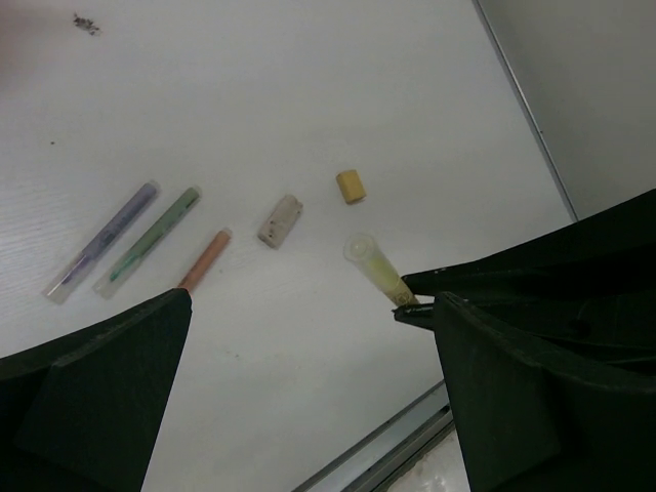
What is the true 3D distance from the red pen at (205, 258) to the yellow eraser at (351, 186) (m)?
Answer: 0.18 m
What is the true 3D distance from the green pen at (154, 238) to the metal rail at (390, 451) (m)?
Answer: 0.30 m
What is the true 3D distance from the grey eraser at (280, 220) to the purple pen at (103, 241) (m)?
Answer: 0.15 m
